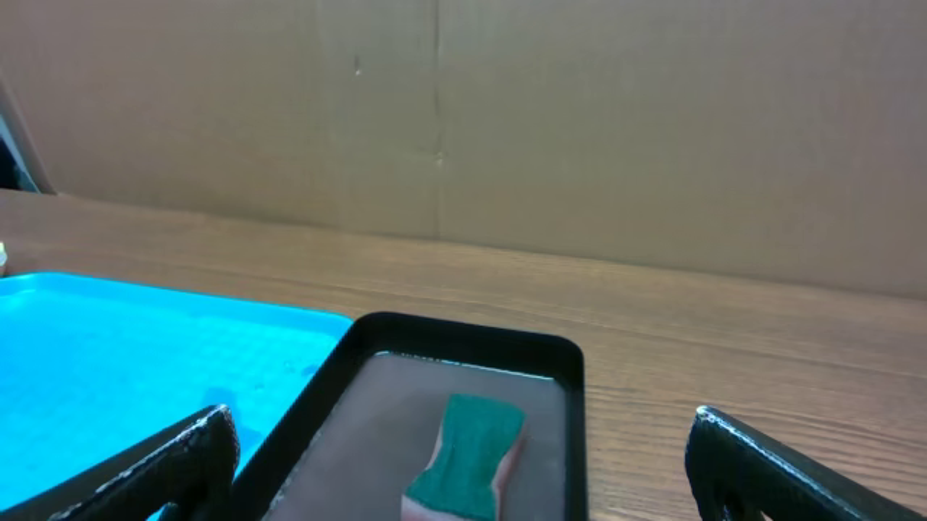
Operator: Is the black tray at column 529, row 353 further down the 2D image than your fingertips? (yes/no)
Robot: No.
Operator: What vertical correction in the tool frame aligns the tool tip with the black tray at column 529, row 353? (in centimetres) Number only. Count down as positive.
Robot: 16.0
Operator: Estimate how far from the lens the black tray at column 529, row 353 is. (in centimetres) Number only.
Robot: 38.5
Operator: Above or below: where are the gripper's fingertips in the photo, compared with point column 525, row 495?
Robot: Above.
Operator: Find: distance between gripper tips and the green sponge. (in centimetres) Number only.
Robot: 22.4
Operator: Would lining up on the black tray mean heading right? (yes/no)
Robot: Yes.
